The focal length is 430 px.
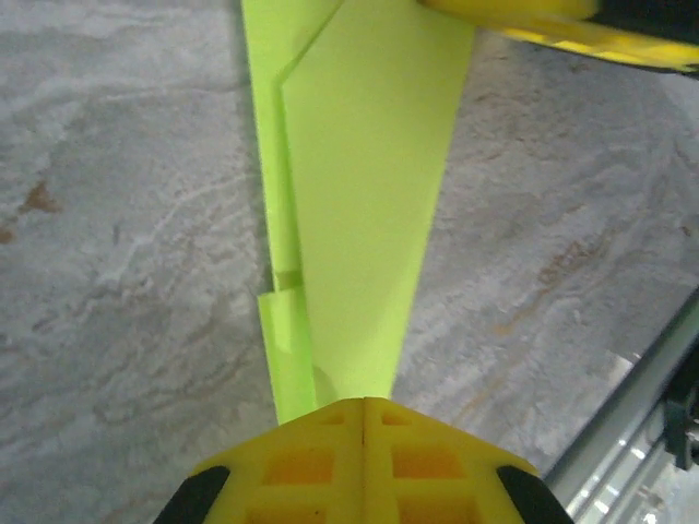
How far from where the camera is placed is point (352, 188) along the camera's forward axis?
8.1 cm

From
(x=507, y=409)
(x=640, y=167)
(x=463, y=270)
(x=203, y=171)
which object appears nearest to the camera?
(x=203, y=171)

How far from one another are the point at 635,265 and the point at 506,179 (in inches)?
4.13

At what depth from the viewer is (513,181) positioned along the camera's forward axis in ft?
0.43

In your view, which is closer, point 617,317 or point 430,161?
point 430,161

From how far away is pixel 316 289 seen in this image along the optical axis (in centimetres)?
8.1

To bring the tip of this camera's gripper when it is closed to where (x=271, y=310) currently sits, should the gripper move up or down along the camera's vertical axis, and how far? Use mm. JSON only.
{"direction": "up", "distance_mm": 25}

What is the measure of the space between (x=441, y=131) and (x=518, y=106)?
0.05m

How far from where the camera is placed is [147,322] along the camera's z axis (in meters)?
0.08

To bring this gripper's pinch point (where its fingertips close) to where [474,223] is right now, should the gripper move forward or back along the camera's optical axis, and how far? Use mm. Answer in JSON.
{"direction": "forward", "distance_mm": 31}

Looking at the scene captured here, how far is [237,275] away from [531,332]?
11.0cm

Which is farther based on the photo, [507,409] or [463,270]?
[507,409]

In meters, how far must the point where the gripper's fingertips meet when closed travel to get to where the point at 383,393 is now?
0.009

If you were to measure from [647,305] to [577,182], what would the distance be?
0.10 m

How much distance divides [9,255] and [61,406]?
0.088 feet

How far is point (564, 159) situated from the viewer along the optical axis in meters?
0.14

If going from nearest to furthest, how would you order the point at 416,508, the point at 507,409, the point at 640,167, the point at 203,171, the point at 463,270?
the point at 416,508 < the point at 203,171 < the point at 463,270 < the point at 507,409 < the point at 640,167

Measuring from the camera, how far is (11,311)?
6.6 centimetres

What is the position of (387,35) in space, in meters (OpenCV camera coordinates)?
(0.006, -0.043, 0.081)

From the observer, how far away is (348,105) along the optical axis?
78mm

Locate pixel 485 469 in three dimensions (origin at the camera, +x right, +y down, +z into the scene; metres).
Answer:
(0.019, 0.030, 0.062)

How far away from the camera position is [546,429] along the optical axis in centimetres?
17.1

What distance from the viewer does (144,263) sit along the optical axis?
76mm

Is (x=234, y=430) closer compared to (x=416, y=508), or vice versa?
(x=416, y=508)

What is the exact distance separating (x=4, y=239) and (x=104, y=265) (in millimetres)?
14

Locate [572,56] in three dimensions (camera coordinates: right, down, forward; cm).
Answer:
(7.0, -6.7, 13.7)

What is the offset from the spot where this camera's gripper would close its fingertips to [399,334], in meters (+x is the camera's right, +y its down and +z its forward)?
(0.008, -0.019, 0.002)
